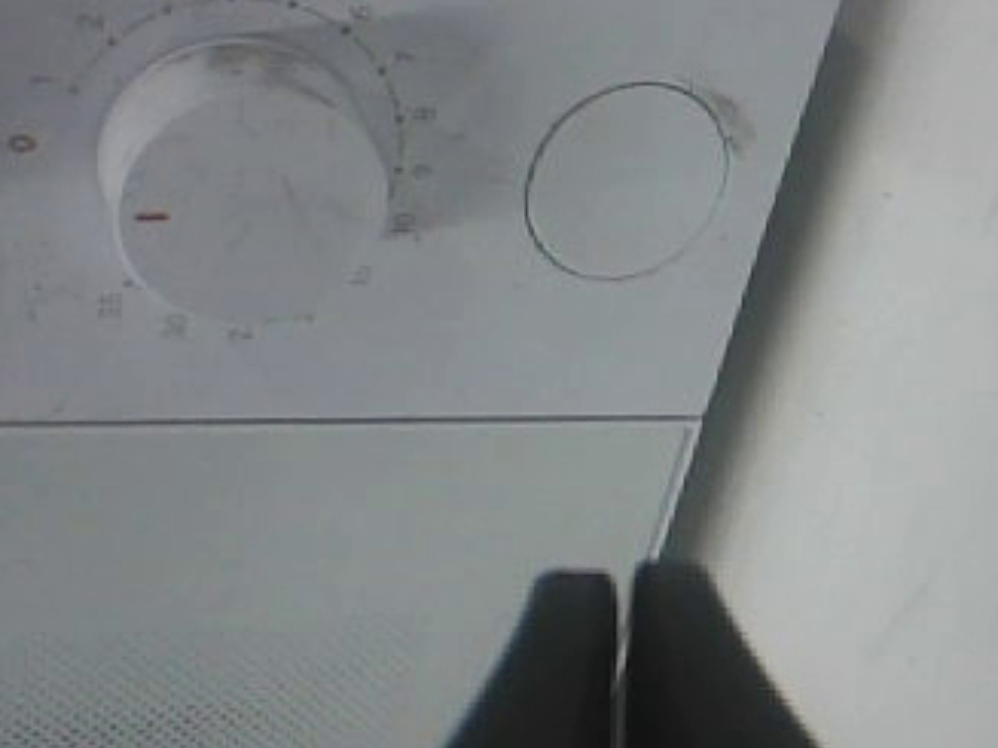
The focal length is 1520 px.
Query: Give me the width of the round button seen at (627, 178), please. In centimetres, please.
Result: 4 cm.
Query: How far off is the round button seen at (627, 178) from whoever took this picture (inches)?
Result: 10 in.
